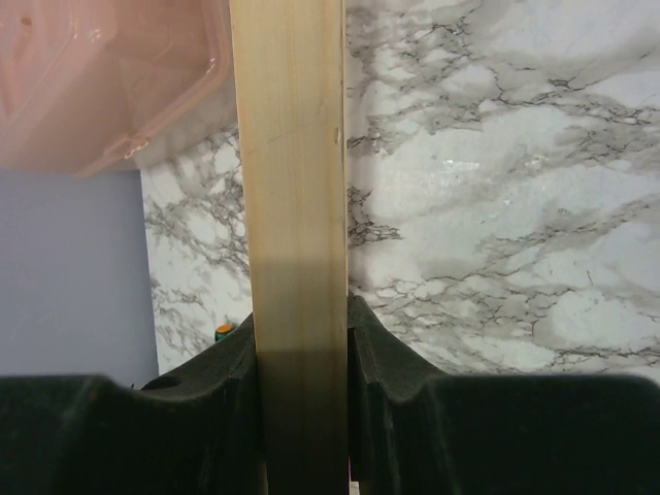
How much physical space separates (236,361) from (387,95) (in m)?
0.349

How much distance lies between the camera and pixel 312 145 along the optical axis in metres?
0.071

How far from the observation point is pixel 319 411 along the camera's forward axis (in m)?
0.083

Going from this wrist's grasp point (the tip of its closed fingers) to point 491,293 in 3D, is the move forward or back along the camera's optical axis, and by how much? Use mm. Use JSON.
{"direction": "forward", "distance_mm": 195}

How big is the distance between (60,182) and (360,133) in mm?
575

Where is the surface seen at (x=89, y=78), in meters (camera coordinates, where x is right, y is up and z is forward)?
(-0.215, 0.150, 0.352)

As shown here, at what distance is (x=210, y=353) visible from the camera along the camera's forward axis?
0.295ft

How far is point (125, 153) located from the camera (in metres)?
0.511

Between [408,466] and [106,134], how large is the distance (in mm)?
527

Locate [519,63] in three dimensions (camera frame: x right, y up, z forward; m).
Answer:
(0.141, 0.141, 0.303)

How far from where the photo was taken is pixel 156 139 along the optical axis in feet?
1.644

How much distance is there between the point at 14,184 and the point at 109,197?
0.145 metres

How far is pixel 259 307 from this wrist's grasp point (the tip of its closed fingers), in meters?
0.070

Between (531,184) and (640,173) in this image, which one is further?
(531,184)

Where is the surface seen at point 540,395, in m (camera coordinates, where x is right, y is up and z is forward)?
(0.017, -0.012, 0.032)

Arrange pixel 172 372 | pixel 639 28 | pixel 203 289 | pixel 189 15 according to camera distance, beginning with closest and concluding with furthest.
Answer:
pixel 172 372, pixel 639 28, pixel 189 15, pixel 203 289

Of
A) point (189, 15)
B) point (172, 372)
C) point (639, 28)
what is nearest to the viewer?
point (172, 372)

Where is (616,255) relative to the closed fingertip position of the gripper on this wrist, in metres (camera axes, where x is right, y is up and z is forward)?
(0.205, 0.016, 0.132)

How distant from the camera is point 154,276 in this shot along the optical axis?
75.9 cm

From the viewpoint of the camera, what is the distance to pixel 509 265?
33.0cm

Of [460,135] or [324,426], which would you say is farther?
[460,135]

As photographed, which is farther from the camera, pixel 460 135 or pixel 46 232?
pixel 46 232

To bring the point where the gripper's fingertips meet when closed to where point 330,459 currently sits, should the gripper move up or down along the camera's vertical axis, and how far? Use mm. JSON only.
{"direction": "down", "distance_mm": 24}

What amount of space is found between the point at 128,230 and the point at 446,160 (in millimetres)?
662

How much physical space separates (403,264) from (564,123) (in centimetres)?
18.0

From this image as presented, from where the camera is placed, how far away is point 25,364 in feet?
2.251

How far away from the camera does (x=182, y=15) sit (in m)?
0.335
